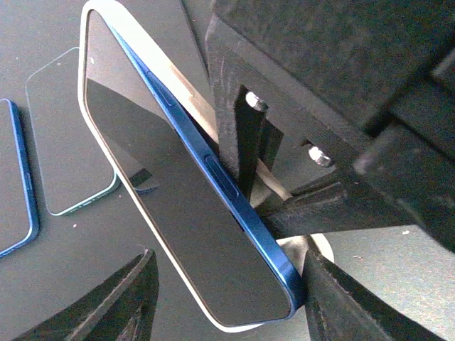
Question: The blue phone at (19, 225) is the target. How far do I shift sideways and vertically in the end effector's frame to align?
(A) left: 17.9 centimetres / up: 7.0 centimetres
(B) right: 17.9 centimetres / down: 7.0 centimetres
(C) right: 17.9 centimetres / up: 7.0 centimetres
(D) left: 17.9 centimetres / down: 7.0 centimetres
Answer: D

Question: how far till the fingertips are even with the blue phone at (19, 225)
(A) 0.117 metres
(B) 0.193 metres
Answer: A

